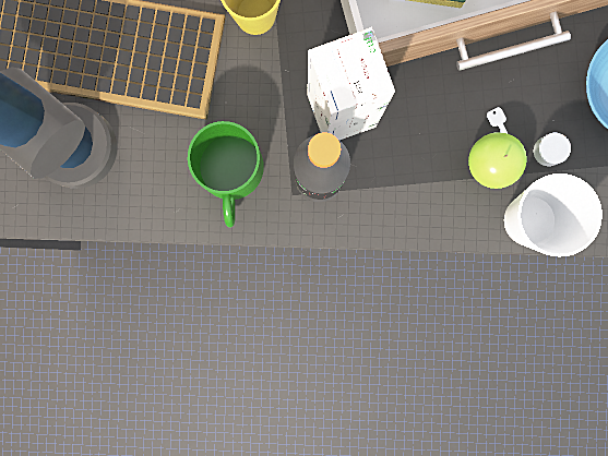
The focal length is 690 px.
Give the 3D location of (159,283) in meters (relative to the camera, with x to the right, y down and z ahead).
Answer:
(-0.372, 0.142, 1.770)

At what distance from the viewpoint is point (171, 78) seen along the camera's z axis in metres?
0.860

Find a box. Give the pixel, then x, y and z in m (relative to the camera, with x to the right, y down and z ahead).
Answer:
[348, 84], at (0.043, -0.140, 0.687)

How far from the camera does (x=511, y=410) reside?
175.4 centimetres

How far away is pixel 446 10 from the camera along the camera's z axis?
2.826 ft

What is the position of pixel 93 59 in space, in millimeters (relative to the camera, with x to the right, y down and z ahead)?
(-262, -209, 864)

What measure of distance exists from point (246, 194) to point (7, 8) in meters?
0.378

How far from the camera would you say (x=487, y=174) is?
0.819 metres

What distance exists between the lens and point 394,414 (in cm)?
175.4

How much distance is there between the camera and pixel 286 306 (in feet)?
5.796

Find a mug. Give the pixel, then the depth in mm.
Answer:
(226, 164), 868 mm

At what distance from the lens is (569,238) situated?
81.1 centimetres

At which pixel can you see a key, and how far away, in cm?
[497,119], 87.1 cm

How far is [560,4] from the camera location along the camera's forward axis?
0.801 meters

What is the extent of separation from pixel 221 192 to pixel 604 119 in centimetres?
47.0
